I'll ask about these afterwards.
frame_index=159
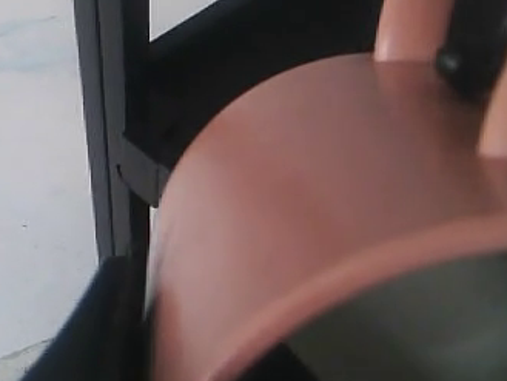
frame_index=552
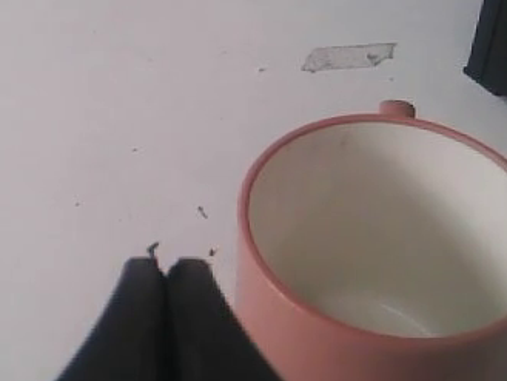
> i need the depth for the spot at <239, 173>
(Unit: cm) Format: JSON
{"estimate_cm": 34.7}
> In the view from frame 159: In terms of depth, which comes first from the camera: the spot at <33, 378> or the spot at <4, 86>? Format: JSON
{"estimate": "spot at <33, 378>"}
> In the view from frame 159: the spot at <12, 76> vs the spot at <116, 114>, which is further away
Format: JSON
{"estimate": "spot at <12, 76>"}
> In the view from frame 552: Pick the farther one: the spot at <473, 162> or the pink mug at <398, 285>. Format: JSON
{"estimate": "pink mug at <398, 285>"}
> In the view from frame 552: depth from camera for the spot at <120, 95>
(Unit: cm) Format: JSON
{"estimate_cm": 38.7}
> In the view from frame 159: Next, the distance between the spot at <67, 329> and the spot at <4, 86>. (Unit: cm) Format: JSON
{"estimate_cm": 43.5}
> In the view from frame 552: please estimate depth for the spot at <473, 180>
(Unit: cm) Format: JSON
{"estimate_cm": 23.5}
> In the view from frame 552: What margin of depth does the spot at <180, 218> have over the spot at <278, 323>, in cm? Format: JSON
{"estimate_cm": 12.8}
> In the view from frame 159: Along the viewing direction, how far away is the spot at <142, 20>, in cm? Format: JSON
{"estimate_cm": 22.2}
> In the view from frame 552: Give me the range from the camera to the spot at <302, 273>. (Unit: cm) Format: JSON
{"estimate_cm": 27.9}
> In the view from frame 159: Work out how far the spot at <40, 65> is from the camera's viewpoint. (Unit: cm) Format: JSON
{"estimate_cm": 51.0}
